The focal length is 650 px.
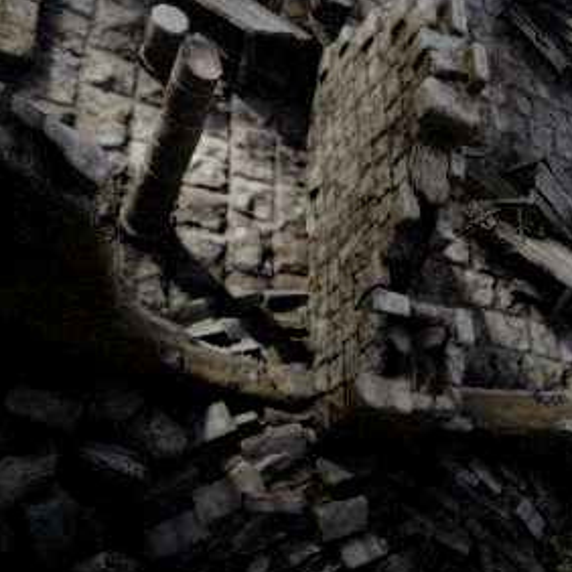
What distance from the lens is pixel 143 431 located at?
7982 millimetres

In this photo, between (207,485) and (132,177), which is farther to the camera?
(132,177)

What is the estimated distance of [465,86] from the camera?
8.66 m

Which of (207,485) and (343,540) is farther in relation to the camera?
(343,540)

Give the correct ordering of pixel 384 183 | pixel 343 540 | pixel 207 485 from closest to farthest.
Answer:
pixel 207 485
pixel 343 540
pixel 384 183

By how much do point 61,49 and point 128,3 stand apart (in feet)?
5.88

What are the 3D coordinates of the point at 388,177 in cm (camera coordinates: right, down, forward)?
(145, -141, 925)

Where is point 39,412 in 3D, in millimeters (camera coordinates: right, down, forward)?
(-2738, 1487, 7491)

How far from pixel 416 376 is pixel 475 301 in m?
5.10

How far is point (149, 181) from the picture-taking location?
31.1 ft

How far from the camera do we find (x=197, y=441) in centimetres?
810

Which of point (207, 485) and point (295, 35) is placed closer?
point (207, 485)

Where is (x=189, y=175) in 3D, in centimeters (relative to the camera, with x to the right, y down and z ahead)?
(-153, -171, 1158)

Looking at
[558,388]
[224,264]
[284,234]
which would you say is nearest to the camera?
[224,264]

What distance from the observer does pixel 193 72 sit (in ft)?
26.3

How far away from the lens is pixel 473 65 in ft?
28.2

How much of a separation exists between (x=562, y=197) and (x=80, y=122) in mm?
9953

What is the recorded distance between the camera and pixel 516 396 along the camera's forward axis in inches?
394

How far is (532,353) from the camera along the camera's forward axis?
1270 cm

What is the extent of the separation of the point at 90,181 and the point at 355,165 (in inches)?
222

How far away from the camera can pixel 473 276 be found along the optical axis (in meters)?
13.1

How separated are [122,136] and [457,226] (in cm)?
663

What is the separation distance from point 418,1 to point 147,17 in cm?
562
